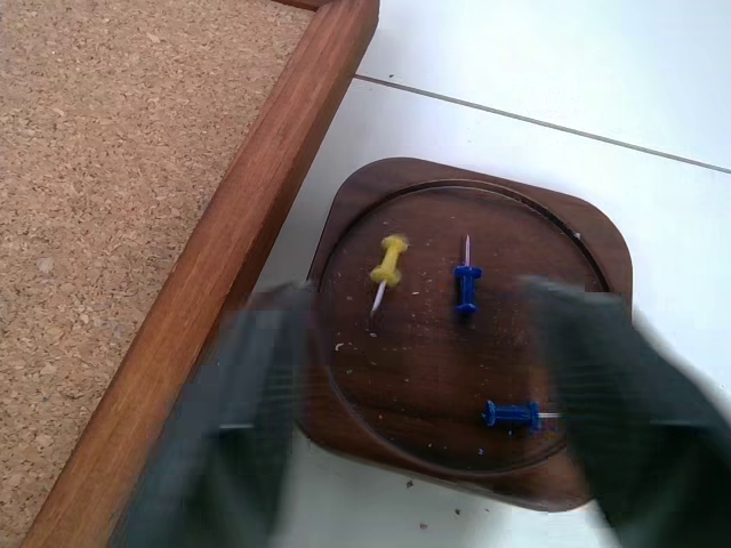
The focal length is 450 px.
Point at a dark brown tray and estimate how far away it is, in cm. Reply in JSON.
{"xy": [417, 388], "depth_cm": 13.2}
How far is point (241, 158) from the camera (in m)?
0.144
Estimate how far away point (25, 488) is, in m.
0.105
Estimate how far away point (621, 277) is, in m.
0.152
